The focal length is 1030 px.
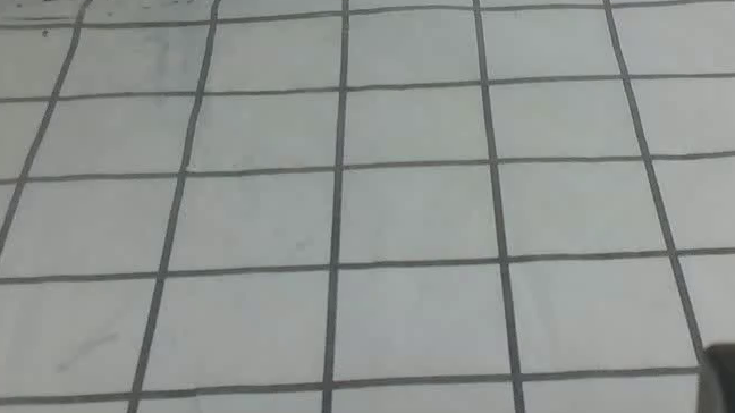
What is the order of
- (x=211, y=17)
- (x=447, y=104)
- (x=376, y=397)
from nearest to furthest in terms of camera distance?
(x=376, y=397) → (x=447, y=104) → (x=211, y=17)

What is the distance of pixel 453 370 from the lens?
0.873 feet

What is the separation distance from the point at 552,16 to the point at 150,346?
0.618 ft

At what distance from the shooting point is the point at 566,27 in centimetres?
36.6

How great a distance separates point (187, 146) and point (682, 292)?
6.28 inches

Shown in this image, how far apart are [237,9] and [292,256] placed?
0.127 meters

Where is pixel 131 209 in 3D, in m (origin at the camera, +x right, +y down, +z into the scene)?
(-0.071, 0.001, 0.315)

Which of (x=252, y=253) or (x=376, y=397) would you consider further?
(x=252, y=253)

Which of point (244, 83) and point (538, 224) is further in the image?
point (244, 83)

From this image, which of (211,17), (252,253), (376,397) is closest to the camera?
(376,397)

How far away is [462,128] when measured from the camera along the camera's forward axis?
33.1 cm

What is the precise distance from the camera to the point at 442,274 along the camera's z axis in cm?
28.9

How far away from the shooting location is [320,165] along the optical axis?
32.3cm

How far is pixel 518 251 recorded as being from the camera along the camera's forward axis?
293mm

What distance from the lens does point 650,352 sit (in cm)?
26.5

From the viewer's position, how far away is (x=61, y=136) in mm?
340

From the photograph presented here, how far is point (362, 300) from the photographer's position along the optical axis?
11.21 inches

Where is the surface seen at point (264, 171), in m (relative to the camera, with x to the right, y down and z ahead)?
(-0.032, -0.011, 0.323)

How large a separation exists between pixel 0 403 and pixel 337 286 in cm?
9.0

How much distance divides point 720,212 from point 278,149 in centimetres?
13.8

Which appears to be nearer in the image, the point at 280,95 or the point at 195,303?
the point at 195,303

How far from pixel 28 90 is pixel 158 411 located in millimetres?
144

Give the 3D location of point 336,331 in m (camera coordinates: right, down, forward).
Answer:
(-0.008, 0.034, 0.278)
